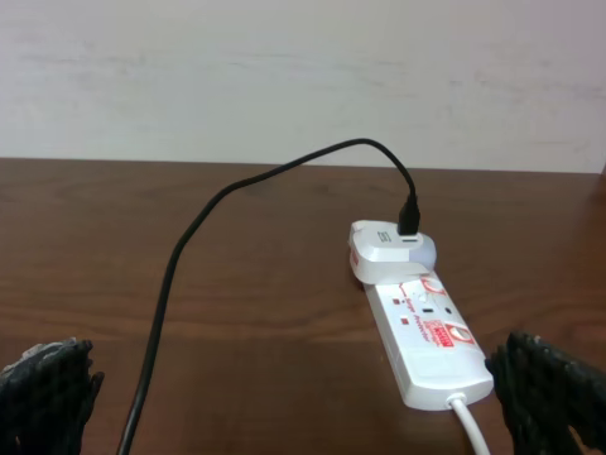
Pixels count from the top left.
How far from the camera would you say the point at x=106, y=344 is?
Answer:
31.7 cm
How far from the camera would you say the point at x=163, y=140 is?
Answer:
59.8 cm
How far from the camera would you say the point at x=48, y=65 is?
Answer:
52.9 cm
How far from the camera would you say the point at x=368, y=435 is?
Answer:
26.6 cm
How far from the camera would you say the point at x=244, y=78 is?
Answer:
56.4 cm
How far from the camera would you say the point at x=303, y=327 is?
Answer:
34.4 cm
